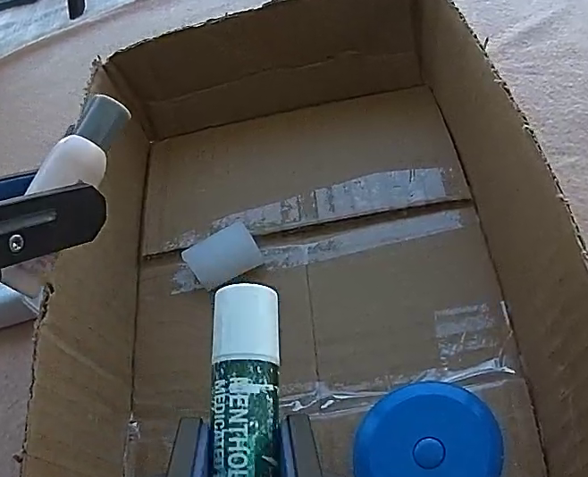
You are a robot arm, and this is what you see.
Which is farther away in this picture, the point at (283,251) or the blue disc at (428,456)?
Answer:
point at (283,251)
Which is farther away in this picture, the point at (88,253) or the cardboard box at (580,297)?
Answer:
point at (88,253)
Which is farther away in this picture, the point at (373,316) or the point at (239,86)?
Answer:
point at (239,86)
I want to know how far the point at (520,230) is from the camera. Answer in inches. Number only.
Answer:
7.4
